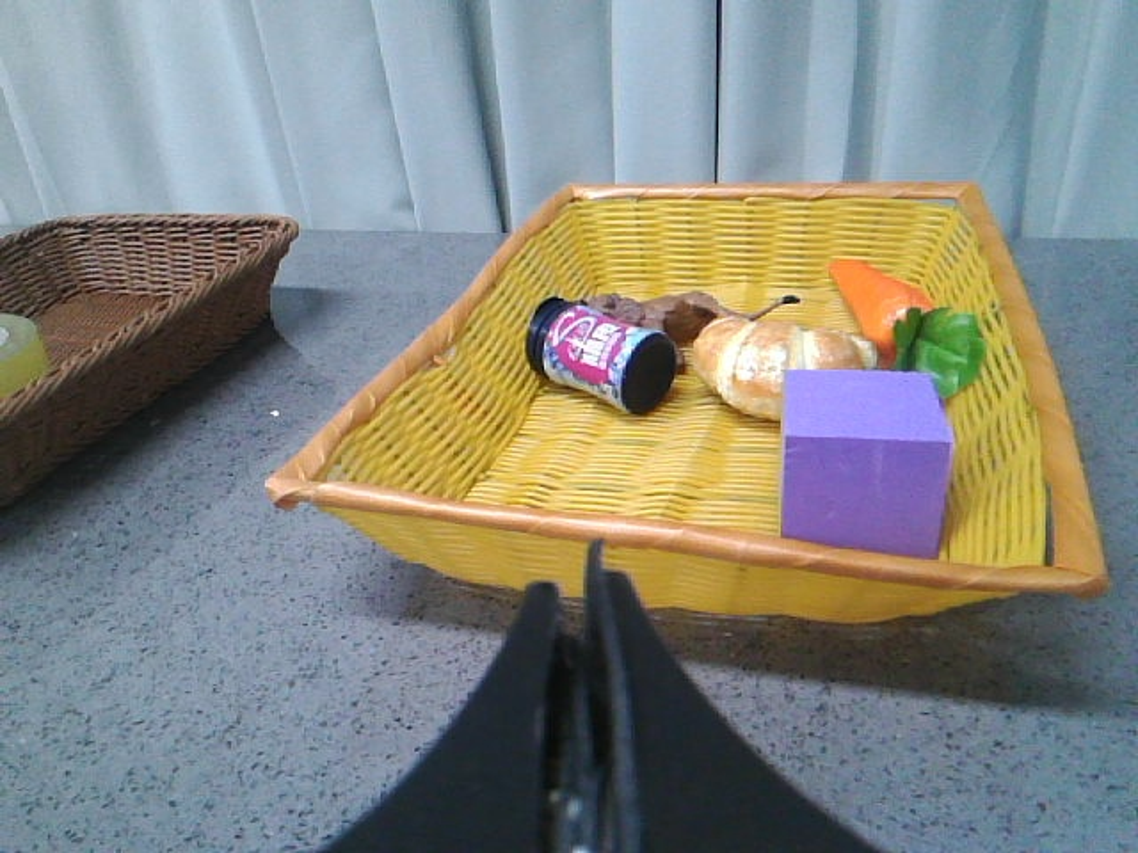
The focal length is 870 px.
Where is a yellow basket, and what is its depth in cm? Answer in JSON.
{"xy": [480, 470], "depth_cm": 44.2}
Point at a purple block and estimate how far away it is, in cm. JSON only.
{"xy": [866, 434], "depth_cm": 33.2}
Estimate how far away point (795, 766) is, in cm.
29.4
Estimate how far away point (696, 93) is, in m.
0.699
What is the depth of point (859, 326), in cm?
51.5
